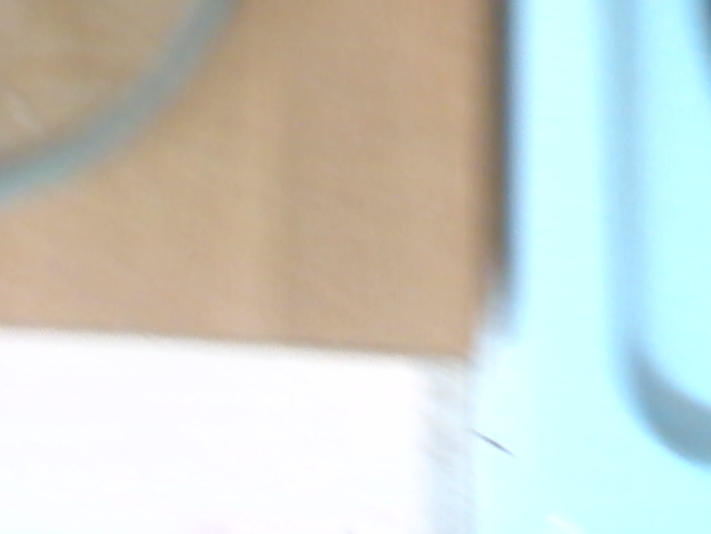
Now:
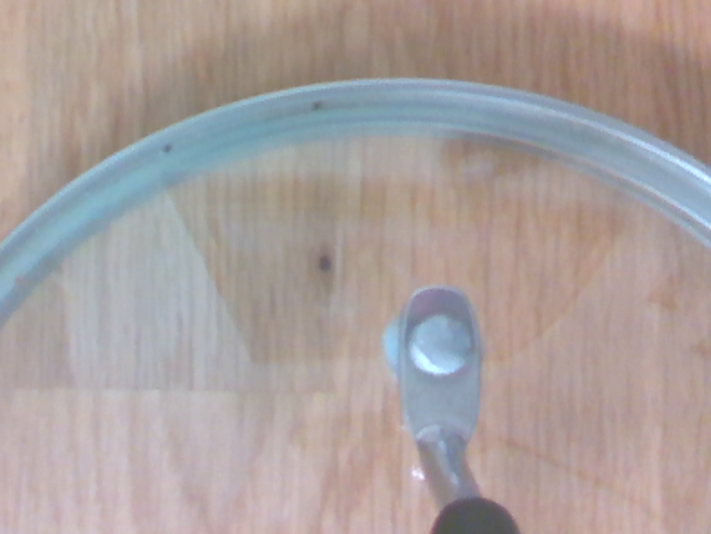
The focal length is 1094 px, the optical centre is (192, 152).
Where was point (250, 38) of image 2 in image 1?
out of view
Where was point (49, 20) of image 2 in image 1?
out of view
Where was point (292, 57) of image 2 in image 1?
out of view
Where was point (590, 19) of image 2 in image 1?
out of view
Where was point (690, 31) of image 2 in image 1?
out of view
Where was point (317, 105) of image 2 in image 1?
out of view
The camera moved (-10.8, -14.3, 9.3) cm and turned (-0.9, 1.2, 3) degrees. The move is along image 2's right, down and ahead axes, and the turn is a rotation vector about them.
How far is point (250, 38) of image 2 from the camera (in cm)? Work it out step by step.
Same point in image 1: out of view, so can't triangulate
Estimated depth ≈ 17.9 cm
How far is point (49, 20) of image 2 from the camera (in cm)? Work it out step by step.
Same point in image 1: out of view, so can't triangulate
Estimated depth ≈ 17.9 cm
